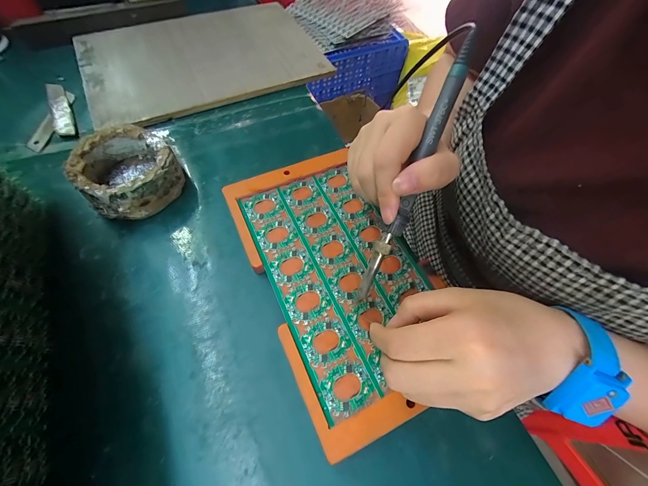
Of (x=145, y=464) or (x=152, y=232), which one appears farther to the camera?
(x=152, y=232)

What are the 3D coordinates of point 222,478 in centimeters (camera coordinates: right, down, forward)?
(-6.6, 15.2, 18.2)

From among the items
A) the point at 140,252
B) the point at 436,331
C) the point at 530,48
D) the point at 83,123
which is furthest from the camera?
the point at 83,123

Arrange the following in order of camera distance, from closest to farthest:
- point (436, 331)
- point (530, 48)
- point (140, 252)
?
point (436, 331)
point (530, 48)
point (140, 252)

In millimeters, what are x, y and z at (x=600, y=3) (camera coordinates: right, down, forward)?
(154, -133, 157)

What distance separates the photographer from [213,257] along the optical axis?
0.835ft

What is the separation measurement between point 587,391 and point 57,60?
24.90 inches

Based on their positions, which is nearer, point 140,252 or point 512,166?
point 512,166

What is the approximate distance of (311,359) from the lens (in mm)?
208

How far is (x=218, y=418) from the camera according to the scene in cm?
19.7

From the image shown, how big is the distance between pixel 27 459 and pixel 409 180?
28.3 cm

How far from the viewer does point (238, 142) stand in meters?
0.32

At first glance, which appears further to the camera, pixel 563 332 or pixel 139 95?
pixel 139 95

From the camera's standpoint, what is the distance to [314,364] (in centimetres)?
20.7

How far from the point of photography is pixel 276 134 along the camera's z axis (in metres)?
0.33

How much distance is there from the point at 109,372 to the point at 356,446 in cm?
18.4

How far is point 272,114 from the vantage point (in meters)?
0.34

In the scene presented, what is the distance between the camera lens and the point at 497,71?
20.1 centimetres

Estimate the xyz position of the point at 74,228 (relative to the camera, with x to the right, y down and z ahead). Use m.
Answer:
(-0.232, -0.014, 0.262)

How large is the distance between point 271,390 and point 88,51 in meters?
0.47

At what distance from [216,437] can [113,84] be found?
1.307 ft

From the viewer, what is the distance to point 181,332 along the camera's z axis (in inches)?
8.77

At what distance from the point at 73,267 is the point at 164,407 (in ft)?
0.48
